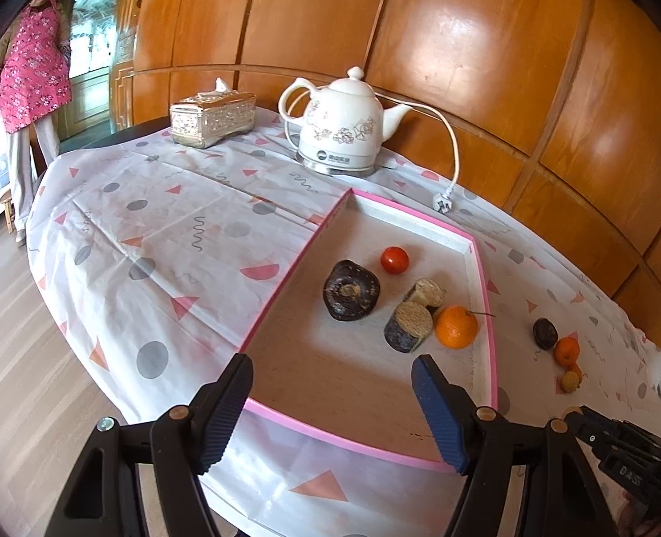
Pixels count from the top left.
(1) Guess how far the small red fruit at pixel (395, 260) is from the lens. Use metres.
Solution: roughly 0.271 metres
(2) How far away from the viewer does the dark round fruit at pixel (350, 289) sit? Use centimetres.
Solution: roughly 21.9 centimetres
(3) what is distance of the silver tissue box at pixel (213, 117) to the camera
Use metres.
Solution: roughly 0.446 metres
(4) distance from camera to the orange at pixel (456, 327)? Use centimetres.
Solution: roughly 20.9 centimetres
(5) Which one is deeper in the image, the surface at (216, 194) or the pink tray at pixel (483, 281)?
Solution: the surface at (216, 194)
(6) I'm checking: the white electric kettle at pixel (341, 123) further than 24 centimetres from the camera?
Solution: yes
